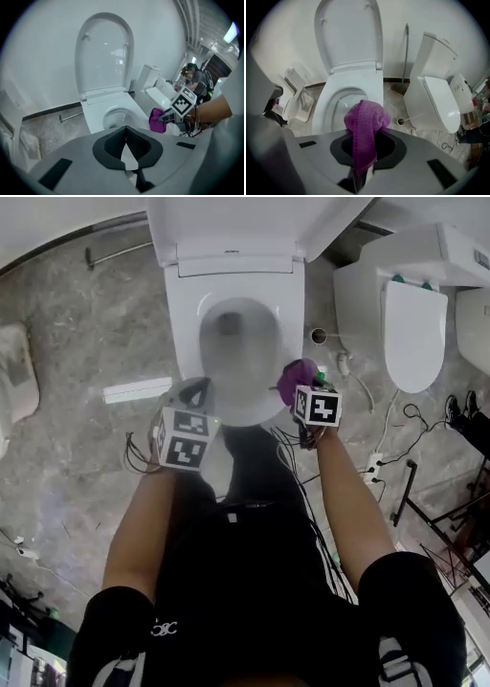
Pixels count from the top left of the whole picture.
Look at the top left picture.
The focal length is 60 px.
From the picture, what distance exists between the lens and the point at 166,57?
3.984 ft

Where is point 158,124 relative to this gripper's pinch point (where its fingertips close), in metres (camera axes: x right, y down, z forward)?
(0.162, 0.084, 0.140)

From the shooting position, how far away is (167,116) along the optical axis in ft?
0.690

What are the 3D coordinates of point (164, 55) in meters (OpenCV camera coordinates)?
(1.032, -1.077, 1.121)

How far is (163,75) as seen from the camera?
6.096 feet

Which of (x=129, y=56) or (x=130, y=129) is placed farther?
(x=129, y=56)

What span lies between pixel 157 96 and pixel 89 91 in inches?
31.90

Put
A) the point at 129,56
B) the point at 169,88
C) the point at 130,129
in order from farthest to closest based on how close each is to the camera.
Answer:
the point at 169,88 → the point at 129,56 → the point at 130,129

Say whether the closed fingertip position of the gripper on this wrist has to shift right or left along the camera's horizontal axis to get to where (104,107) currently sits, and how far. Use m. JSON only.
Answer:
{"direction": "left", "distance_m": 0.136}

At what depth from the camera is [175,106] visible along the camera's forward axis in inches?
6.33

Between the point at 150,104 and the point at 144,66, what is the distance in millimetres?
493

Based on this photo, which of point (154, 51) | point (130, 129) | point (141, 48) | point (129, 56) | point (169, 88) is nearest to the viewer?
point (130, 129)

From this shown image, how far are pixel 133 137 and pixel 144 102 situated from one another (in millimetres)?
775

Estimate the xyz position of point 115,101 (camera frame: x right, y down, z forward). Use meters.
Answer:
(-0.065, 0.031, 0.426)

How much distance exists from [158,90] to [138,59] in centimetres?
61.1

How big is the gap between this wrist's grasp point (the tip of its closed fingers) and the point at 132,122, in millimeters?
404

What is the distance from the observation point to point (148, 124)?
13.80 inches

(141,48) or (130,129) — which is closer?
(130,129)

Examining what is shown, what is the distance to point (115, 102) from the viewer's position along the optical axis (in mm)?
421

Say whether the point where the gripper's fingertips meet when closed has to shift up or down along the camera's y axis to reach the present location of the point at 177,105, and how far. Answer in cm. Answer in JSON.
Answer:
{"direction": "up", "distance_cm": 2.6}

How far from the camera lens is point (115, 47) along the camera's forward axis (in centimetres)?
30.4

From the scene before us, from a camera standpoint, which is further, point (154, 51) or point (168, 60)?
point (168, 60)

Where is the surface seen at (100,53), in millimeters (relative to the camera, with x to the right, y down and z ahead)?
(-140, -263, 279)

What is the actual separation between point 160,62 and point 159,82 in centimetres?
57.4

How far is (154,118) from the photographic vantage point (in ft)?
0.868

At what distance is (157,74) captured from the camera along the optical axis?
0.771 metres

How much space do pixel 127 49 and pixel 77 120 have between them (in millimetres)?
965
